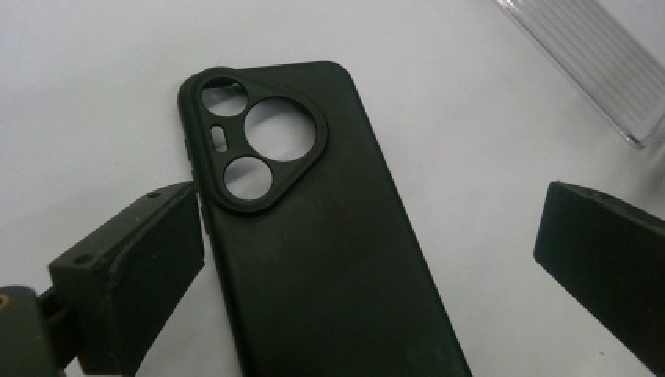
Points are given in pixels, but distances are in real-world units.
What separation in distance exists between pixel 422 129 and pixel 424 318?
91mm

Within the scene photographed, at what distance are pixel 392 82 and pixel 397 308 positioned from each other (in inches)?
4.45

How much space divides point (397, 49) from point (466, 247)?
0.365ft

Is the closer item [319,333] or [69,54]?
[319,333]

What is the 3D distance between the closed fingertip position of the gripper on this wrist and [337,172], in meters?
0.030

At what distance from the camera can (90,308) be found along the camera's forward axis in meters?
0.056

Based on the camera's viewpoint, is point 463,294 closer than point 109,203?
No

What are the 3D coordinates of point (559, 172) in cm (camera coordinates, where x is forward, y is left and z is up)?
(18.8, -12.6, 0.9)

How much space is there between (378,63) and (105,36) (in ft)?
0.415

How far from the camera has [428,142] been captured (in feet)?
0.560

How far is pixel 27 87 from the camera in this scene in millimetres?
129

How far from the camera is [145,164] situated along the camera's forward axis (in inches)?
5.12

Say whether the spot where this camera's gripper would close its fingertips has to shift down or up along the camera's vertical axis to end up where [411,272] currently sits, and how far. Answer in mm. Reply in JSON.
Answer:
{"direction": "down", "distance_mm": 31}

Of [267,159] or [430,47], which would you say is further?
[430,47]

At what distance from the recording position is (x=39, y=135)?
12.4cm

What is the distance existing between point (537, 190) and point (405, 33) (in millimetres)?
112

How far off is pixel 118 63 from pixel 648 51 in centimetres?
34.9

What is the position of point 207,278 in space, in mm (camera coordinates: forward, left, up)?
(121, 45, -32)

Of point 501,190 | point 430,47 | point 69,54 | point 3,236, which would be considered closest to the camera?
point 3,236

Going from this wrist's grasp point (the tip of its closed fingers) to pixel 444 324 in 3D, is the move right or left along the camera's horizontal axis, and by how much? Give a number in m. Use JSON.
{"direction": "right", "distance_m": 0.033}

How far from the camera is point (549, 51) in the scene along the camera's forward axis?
0.223 m

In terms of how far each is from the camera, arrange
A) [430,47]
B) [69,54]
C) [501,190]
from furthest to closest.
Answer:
[430,47]
[501,190]
[69,54]

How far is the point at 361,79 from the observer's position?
0.568ft

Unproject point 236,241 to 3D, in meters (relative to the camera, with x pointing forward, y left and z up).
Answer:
(0.119, 0.034, -0.018)

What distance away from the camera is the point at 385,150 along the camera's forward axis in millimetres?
162

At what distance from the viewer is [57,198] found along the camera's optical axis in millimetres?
118

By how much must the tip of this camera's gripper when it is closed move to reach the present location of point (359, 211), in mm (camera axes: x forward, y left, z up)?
(24, -1, -7)
